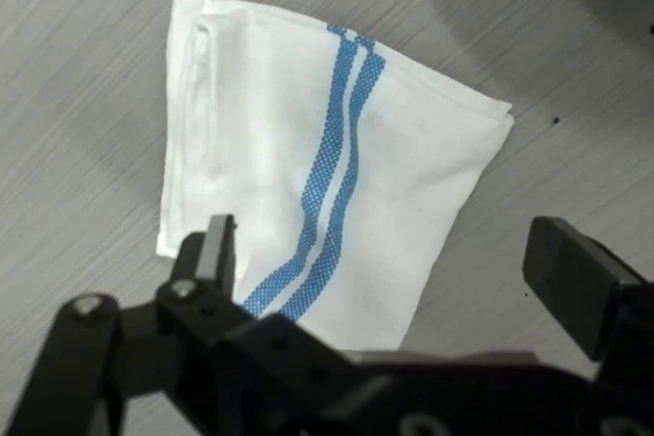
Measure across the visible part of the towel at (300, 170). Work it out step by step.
Physical size ≈ 15.5 cm
Opposite edges: (167, 108), (445, 238)
Size in the image = √((445 − 167)² + (238 − 108)²) = 307 px
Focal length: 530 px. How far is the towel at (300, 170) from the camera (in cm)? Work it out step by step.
Depth = focal length × physical size ÷ size in the image = 530 × 15.5 ÷ 307 = 26.8 cm
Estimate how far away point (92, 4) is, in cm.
24.1
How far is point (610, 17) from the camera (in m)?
0.25
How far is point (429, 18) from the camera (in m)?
0.25
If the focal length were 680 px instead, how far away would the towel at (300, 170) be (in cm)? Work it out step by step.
Depth = focal length × physical size ÷ size in the image = 680 × 15.5 ÷ 307 = 34.3 cm
